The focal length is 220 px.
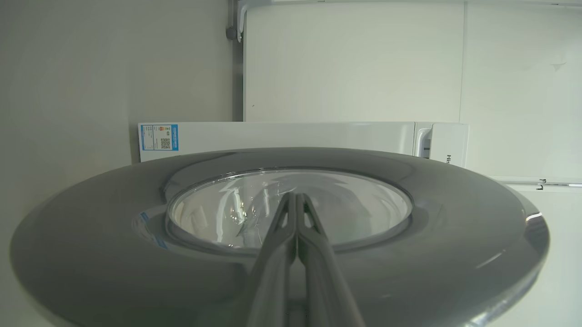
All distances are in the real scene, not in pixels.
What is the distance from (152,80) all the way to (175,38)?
6.23 inches

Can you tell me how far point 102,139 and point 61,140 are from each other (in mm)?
77

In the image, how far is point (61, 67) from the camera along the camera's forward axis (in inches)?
13.52

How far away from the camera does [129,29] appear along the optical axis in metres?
0.47

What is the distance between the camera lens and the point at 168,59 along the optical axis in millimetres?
593

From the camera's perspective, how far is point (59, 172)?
360 millimetres

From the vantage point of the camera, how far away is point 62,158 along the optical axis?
365 millimetres

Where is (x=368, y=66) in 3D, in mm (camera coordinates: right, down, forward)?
(321, -451, 913)

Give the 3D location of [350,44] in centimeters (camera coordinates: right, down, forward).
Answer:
(24.4, -53.9, 90.9)

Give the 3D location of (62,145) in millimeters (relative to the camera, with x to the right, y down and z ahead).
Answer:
(-396, -51, 364)

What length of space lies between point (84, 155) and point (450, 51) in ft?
4.00

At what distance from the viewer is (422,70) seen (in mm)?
890

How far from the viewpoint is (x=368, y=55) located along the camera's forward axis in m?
0.91

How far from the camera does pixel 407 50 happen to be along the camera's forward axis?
88.6 cm

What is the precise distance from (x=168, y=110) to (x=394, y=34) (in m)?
0.90

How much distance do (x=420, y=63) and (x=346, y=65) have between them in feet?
0.98

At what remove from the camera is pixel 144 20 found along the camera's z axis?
0.50 metres
